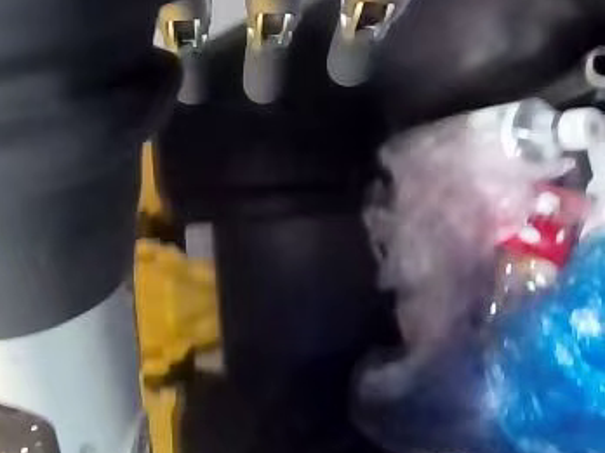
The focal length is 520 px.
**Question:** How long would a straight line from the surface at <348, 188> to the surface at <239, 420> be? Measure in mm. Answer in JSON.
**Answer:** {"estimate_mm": 241}

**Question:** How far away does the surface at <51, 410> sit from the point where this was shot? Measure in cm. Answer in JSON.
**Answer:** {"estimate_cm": 5.9}

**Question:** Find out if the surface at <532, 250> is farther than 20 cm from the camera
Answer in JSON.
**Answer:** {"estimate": true}

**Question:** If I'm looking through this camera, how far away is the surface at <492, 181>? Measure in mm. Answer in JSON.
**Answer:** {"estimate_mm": 510}

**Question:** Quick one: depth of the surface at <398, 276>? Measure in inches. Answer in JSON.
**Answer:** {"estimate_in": 21.7}

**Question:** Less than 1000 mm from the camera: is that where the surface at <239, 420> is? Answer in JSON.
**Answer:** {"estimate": true}

